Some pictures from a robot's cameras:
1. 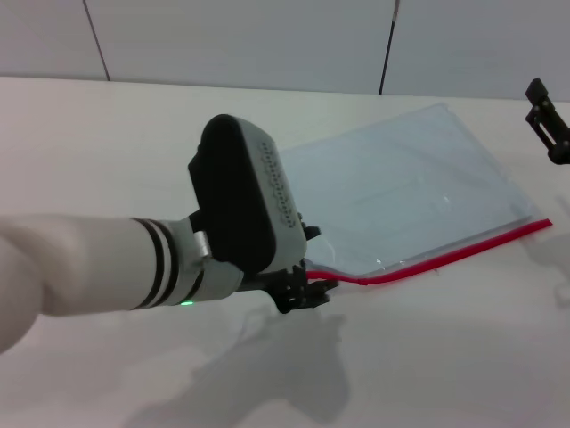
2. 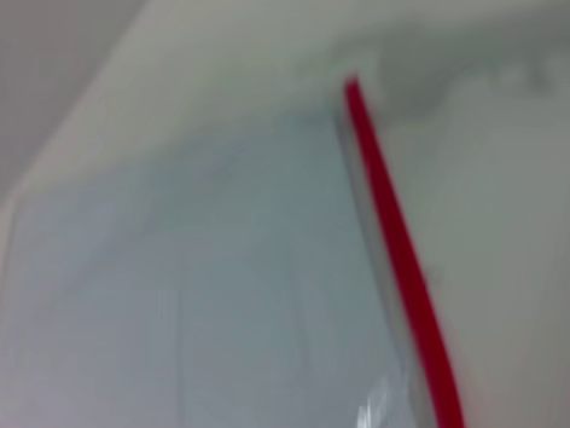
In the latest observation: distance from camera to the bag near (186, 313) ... 15.0 inches
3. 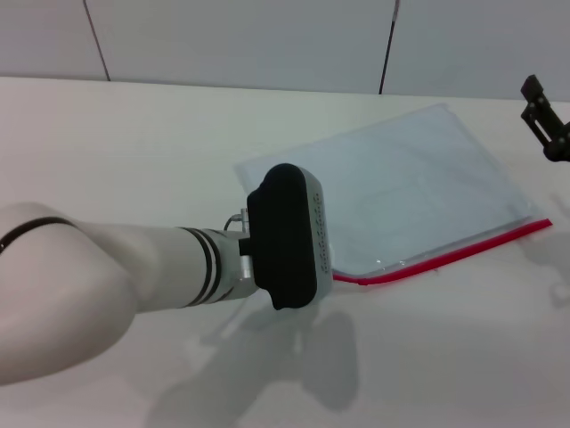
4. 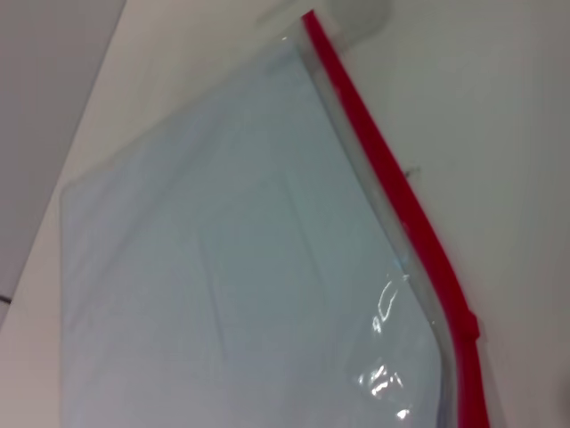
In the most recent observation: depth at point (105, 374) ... 12.9 inches
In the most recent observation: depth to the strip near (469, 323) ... 8.7 inches
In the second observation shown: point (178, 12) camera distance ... 24.1 inches
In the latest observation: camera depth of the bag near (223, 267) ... 12.3 inches
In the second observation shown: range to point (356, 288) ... 13.9 inches
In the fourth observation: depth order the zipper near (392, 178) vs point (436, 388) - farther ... The zipper near (392, 178)
